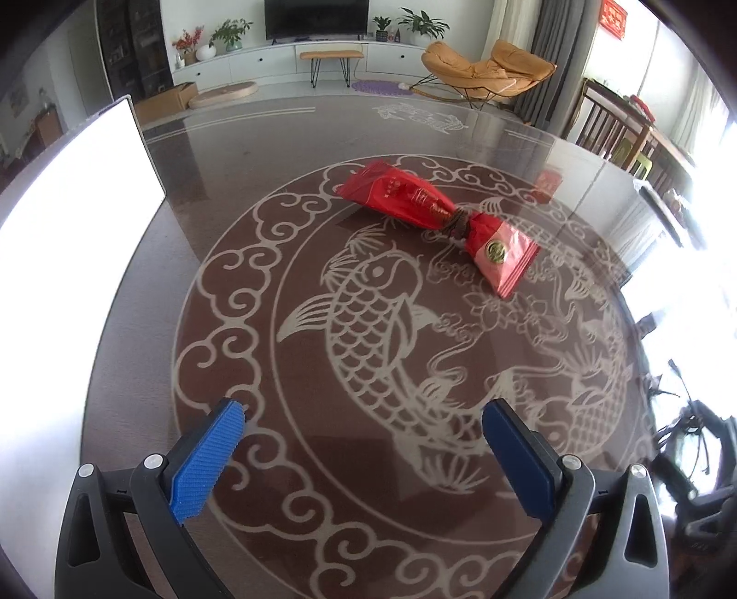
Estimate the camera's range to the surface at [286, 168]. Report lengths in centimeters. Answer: Roughly 19.8 centimeters
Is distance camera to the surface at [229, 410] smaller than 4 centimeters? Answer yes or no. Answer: No
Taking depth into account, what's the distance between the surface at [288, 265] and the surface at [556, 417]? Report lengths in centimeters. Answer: Roughly 16.7 centimeters
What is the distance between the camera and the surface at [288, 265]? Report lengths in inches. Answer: Roughly 5.9 inches
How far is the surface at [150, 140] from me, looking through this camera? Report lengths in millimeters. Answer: Roughly 255 millimeters
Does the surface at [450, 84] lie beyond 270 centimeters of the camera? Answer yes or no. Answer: No
